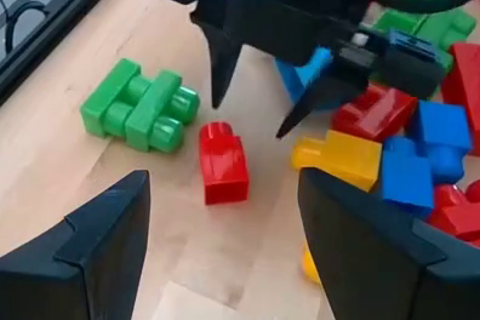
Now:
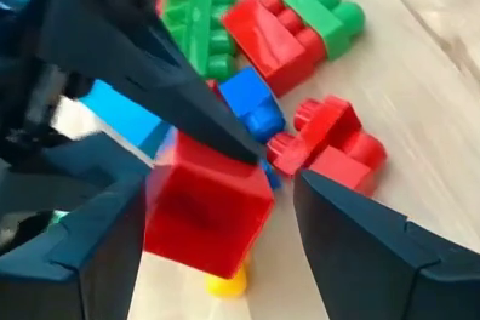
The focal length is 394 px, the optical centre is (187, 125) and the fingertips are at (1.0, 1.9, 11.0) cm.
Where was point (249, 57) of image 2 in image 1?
[466, 99]
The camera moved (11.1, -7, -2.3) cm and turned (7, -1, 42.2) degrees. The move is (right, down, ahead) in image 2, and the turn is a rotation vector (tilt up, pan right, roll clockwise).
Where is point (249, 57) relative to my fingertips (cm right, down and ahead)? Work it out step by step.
Match in image 1: (466, 99)
Lens distortion: small
With the camera's turn undone = (466, 99) rotated by (-7, 1, -42.2) degrees = (395, -37)
Shift in x = 395 - 249 = 146 px
Pixels from centre = 395 - 187 = 208 px
Depth = (focal length * move right - pixels from centre * move ahead) / shift = (394 * 11.1 - 208 * (-2.3)) / 146 = (4373.4 - (-478.4)) / 146 = 4851.8 / 146 = 33.2 cm
Right of the camera = (x - centre x) * depth / focal length = (249 - 187) * 33.2 / 394 = 5.2 cm
Down from the camera = (y - centre y) * depth / focal length = (57 - 125) * 33.2 / 394 = -5.7 cm
Offset = (right, down, depth) - fingertips = (5.2, -5.7, 33.2) - (1.0, 1.9, 11.0) = (4.2, -7.6, 22.2) cm
Between the fingers? no
